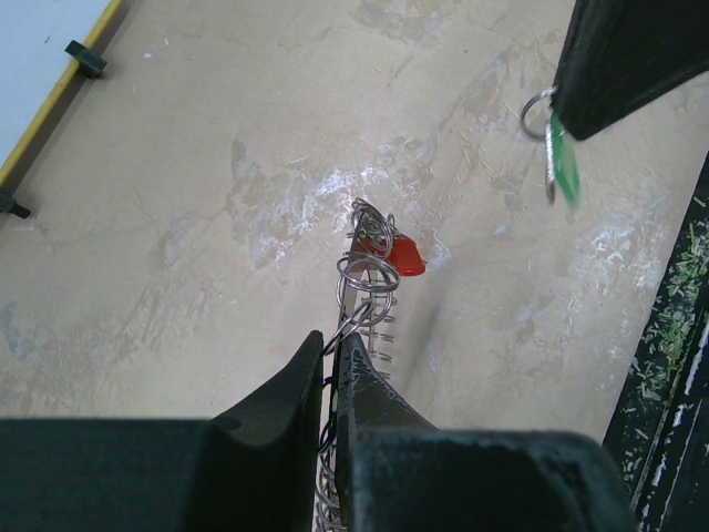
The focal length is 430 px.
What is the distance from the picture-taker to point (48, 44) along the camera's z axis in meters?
0.379

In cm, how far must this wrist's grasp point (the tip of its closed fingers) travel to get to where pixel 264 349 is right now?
18.5

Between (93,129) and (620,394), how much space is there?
0.482 metres

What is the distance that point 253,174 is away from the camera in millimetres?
356

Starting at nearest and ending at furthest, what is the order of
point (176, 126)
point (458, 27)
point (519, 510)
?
point (519, 510) → point (458, 27) → point (176, 126)

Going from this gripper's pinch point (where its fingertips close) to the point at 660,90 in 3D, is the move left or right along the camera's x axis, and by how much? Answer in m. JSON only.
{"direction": "right", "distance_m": 0.082}

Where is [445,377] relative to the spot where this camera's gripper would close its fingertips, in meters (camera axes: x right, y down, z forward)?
(0.066, 0.048, 0.144)

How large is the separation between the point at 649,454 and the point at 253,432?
0.294 meters

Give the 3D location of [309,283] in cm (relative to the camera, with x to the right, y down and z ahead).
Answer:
(-3.8, 1.0, 32.5)

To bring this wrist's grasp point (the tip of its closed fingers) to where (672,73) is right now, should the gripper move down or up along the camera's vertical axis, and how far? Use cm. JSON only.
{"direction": "up", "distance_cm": 7.1}

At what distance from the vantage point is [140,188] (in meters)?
0.372

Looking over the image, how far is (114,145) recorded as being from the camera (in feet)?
1.274

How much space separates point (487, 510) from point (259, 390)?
0.230 feet

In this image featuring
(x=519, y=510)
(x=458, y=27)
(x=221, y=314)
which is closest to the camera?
(x=519, y=510)

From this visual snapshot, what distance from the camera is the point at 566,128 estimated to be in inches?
4.56

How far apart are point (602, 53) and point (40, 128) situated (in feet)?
1.491

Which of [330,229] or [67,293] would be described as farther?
[67,293]

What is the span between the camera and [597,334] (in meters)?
0.283

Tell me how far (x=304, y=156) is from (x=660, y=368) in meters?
0.299

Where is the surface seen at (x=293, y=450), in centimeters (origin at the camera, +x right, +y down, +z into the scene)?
(-1.0, 2.6, 6.2)

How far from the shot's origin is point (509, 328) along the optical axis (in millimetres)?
293

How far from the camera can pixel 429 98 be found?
34.5 cm

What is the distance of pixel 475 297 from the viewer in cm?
30.2

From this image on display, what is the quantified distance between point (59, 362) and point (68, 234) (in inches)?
4.36

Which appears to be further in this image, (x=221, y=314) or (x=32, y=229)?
(x=32, y=229)

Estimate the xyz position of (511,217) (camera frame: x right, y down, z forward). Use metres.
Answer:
(0.109, -0.038, 0.311)
